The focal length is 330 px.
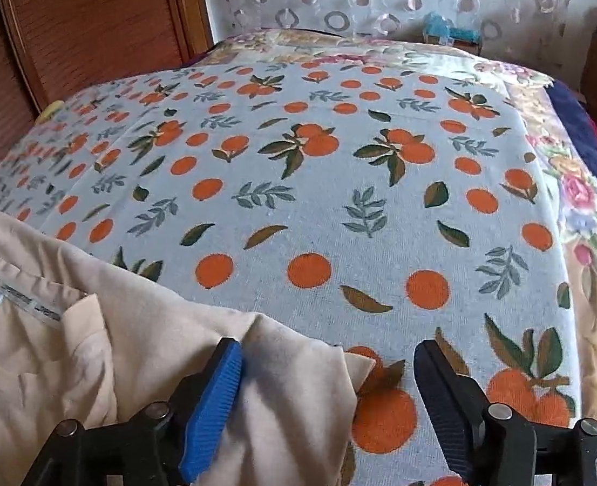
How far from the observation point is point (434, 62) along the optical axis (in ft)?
2.488

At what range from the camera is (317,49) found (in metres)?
0.797

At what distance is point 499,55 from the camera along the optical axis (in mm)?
1401

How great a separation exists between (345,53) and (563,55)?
149.3 cm

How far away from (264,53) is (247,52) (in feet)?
0.159

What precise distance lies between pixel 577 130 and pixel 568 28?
1.324 m

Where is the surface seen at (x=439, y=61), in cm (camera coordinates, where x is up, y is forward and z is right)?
(50.3, 77.0, 37.1)

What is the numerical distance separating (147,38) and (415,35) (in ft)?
4.510

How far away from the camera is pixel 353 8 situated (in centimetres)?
154.7

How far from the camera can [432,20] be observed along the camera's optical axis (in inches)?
56.12

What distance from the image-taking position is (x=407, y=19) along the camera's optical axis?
1.492 m

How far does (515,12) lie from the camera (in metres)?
1.191

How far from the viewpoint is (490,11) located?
4.120ft

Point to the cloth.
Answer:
(61, 352)

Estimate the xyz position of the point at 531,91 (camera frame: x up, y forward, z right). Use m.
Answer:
(0.414, 0.666, 0.600)

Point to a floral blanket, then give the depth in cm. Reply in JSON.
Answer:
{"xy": [385, 54], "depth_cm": 77.4}
